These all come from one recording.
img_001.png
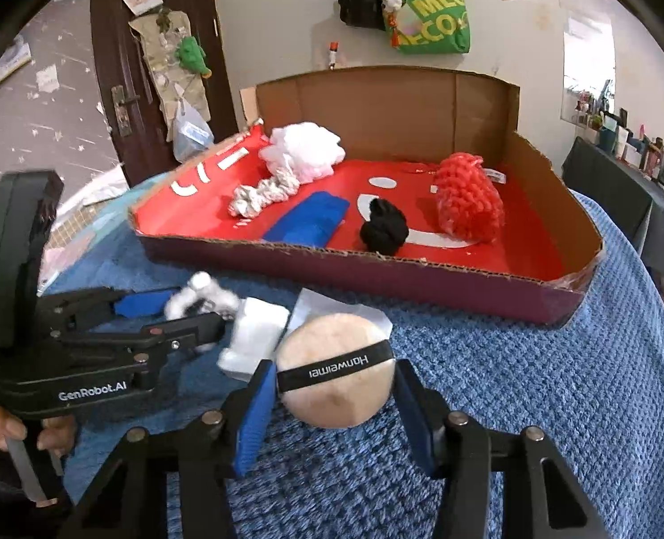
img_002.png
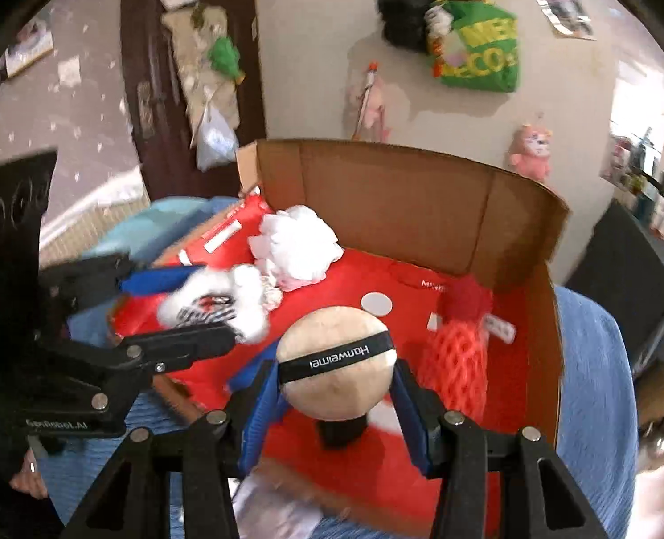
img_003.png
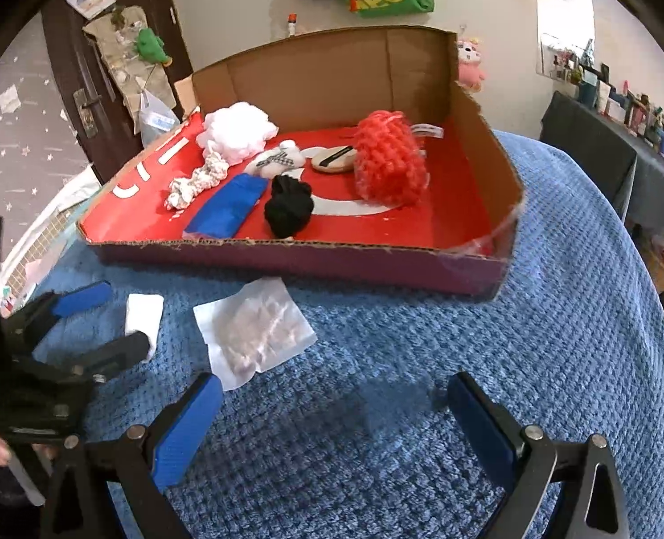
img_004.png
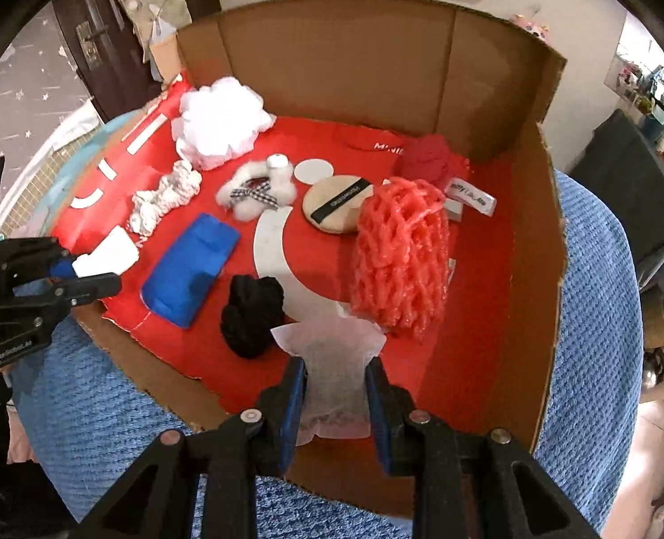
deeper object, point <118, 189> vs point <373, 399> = point <118, 189>
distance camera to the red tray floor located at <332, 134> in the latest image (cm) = 23.4
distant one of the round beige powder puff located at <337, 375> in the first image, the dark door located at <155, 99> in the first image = dark door
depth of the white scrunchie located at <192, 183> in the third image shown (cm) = 25.4
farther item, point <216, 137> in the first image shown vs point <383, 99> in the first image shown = point <216, 137> in the first image shown
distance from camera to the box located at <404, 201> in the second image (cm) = 27.5
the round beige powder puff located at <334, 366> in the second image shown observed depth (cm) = 11.0
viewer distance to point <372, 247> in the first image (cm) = 18.6
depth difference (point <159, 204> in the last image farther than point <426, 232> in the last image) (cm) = 7.8
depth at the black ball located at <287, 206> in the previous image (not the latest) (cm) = 17.1
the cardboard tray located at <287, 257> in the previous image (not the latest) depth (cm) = 13.5
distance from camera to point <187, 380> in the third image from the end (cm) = 19.5
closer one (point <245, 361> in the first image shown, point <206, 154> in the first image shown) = point <245, 361> in the first image shown
